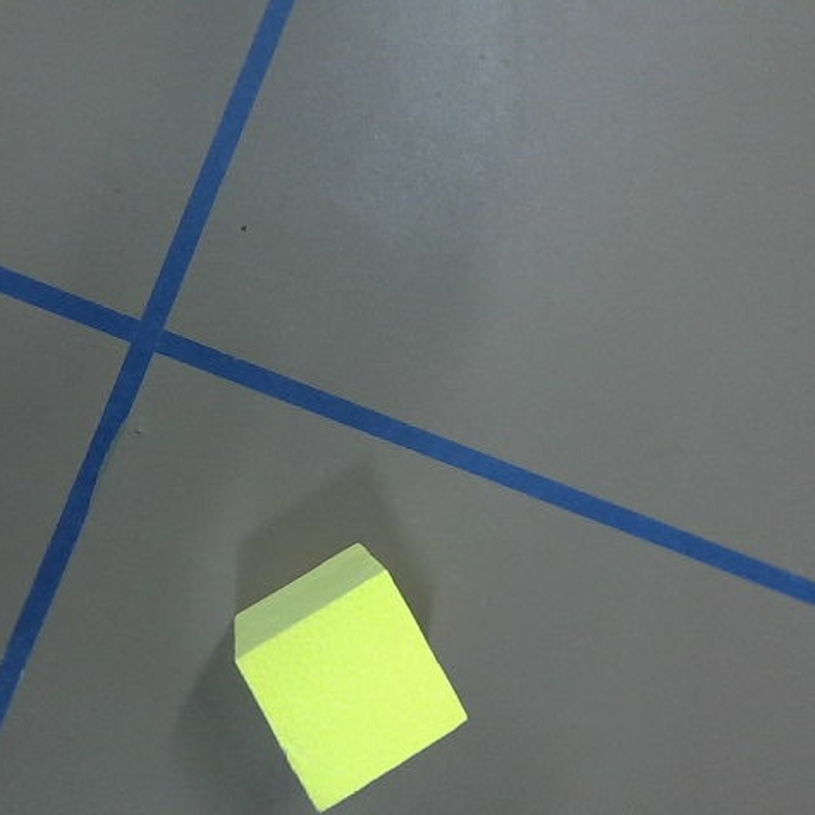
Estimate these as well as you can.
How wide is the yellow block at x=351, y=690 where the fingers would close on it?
roughly 5.7 centimeters

